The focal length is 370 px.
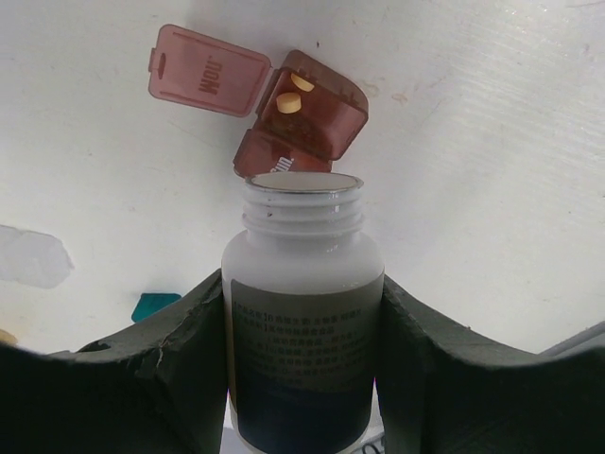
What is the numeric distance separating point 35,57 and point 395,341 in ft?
0.648

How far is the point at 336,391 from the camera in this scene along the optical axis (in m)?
0.105

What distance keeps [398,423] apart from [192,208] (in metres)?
0.171

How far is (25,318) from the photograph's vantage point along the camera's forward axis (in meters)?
0.392

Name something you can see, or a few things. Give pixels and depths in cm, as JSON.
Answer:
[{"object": "tabletop", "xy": [492, 189], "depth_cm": 18.0}, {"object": "dark red container", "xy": [302, 117], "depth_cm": 15.1}, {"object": "white bottle", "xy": [302, 237], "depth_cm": 9.5}]

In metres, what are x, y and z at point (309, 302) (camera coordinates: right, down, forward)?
(0.002, 0.018, 0.094)

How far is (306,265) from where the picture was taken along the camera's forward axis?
0.095 meters

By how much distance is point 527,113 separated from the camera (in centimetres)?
15.0

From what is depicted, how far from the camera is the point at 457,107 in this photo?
154mm

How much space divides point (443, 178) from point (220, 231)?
13.5 centimetres

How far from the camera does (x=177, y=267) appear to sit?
27.3cm

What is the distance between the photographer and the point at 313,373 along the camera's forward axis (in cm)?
10.1

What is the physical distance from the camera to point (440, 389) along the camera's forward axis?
6.5cm

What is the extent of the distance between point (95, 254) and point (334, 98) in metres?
0.231

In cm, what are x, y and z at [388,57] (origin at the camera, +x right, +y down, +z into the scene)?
(3.3, -6.8, 14.4)

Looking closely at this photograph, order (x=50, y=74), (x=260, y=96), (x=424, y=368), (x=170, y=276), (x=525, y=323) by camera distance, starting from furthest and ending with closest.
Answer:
(x=170, y=276) → (x=525, y=323) → (x=50, y=74) → (x=260, y=96) → (x=424, y=368)

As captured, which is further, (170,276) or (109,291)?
(109,291)

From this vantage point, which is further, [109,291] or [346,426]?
[109,291]
